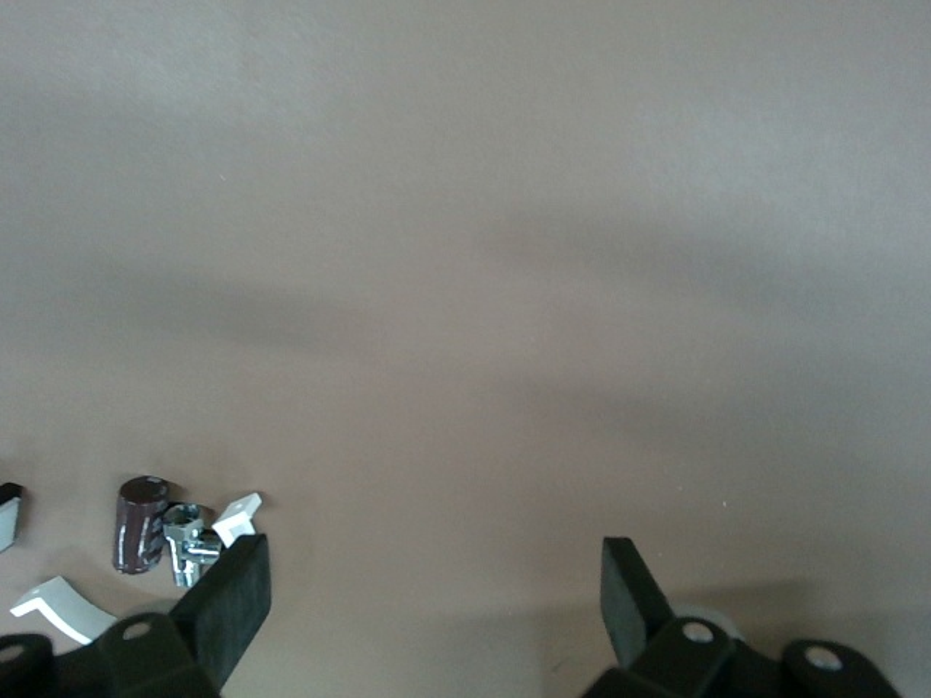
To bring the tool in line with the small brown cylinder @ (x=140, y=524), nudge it left.
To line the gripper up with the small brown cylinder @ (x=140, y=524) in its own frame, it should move 20.8cm left and 6.7cm down.
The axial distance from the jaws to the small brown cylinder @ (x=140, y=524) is 20.0cm.
